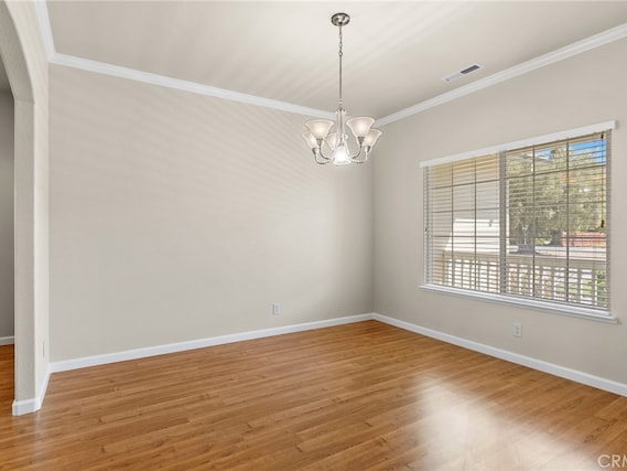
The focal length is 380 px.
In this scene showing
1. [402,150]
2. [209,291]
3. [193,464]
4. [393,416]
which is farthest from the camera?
[402,150]

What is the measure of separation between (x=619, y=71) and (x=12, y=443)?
505 cm

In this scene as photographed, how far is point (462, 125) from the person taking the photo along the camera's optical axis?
4.24 meters

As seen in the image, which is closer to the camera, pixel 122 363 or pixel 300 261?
pixel 122 363

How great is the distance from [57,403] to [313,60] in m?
3.54

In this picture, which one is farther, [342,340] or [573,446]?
[342,340]

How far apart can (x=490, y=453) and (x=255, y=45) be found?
11.4ft

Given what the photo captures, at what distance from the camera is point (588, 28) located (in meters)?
2.99

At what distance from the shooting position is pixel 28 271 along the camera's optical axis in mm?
2604

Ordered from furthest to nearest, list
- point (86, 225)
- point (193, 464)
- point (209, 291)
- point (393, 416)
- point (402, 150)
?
1. point (402, 150)
2. point (209, 291)
3. point (86, 225)
4. point (393, 416)
5. point (193, 464)

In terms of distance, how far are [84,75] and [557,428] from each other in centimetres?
481

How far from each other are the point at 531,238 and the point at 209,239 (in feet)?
11.0

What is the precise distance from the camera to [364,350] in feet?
13.5

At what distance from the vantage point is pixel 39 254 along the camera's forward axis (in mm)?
2828

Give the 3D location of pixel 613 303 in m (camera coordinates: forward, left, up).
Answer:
(3.09, -2.45, -0.56)

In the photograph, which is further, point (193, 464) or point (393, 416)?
point (393, 416)

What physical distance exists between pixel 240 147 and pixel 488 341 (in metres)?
3.48

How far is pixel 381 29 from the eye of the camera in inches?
118

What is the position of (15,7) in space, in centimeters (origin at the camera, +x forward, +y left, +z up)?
(205, 164, 126)

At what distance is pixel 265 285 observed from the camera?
181 inches

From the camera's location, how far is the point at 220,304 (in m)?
4.29

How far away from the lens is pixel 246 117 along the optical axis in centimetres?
443

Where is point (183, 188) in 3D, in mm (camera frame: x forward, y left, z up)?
(4040, 1405, 511)
